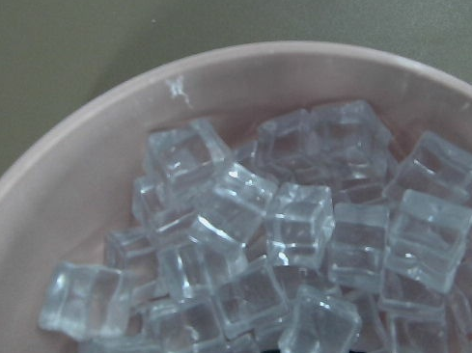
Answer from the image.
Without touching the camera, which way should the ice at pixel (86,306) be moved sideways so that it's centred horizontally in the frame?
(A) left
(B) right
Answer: (B) right
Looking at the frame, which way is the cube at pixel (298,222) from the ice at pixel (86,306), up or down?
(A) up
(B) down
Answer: (A) up
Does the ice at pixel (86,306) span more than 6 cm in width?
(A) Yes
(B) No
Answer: (B) No
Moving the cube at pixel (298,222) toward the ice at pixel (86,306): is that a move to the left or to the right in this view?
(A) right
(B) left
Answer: (B) left
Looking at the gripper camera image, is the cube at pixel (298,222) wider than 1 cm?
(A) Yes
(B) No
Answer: (A) Yes
